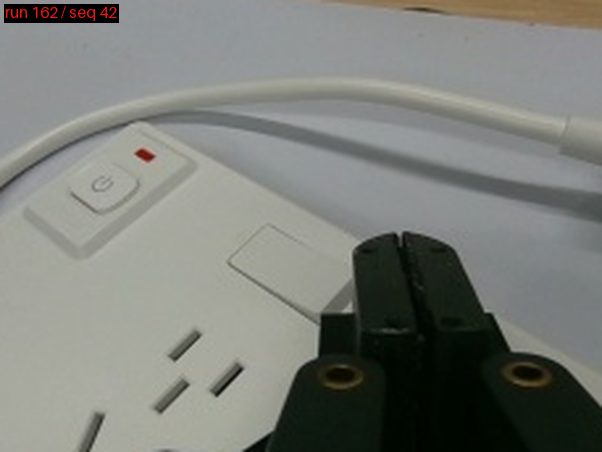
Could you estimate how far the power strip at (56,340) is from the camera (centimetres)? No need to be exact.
The camera depth at the power strip at (56,340) is 12 centimeters.

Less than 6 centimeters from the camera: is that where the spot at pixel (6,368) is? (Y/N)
N

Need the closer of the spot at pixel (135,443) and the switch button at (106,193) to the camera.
From the camera's viewpoint, the closer of the spot at pixel (135,443) and the switch button at (106,193) is the spot at pixel (135,443).

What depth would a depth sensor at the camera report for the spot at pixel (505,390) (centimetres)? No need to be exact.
The spot at pixel (505,390) is at a depth of 7 centimeters.

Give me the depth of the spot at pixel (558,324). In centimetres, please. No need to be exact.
The spot at pixel (558,324) is at a depth of 13 centimeters.

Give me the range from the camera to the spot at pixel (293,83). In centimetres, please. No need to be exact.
The spot at pixel (293,83) is at a depth of 18 centimeters.

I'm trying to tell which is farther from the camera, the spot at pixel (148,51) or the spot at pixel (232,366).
Depth comparison of the spot at pixel (148,51) and the spot at pixel (232,366): the farther is the spot at pixel (148,51).

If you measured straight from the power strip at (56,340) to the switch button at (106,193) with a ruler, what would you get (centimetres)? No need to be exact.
The distance from the power strip at (56,340) to the switch button at (106,193) is 4 centimeters.

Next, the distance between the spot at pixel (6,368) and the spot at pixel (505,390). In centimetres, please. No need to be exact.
The 3D distance between the spot at pixel (6,368) and the spot at pixel (505,390) comes to 10 centimeters.

